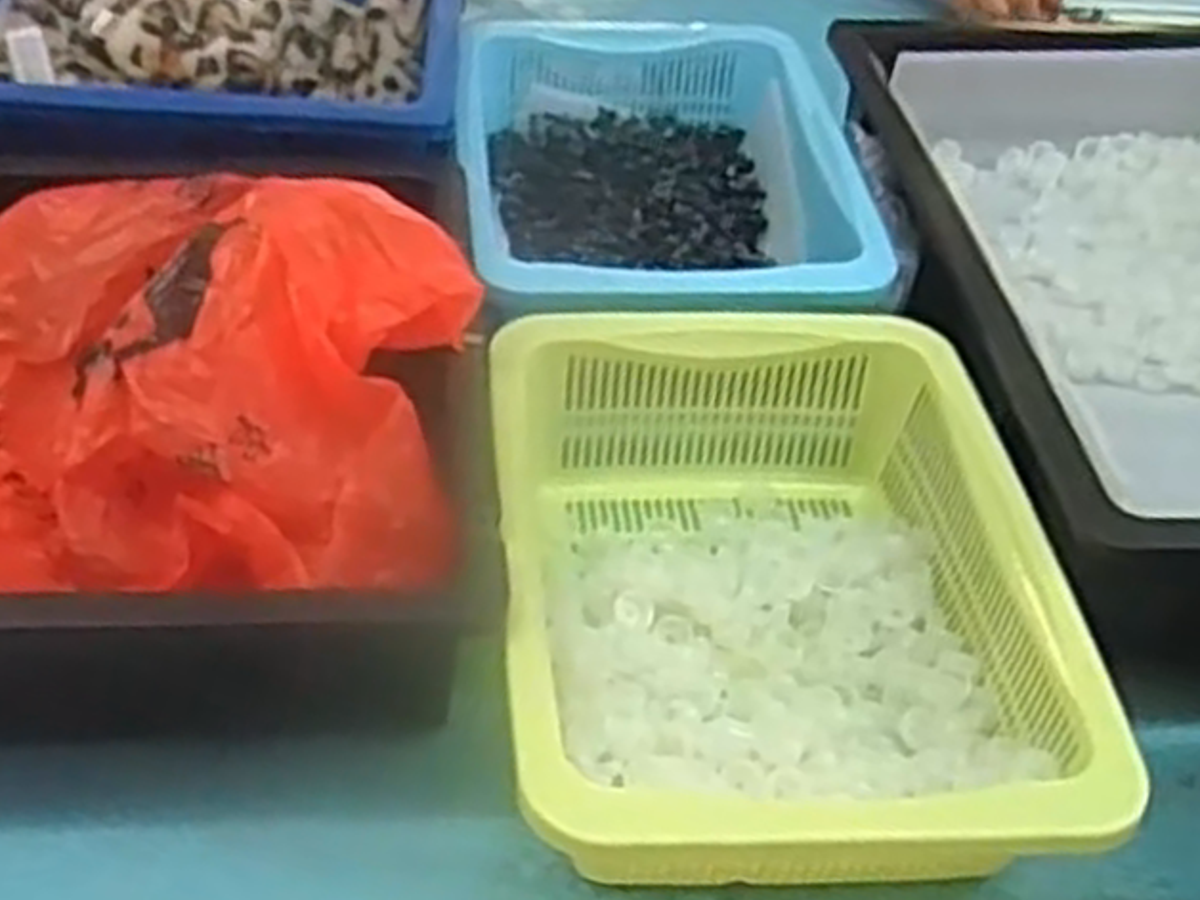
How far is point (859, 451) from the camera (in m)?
0.539
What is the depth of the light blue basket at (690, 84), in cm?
80.0
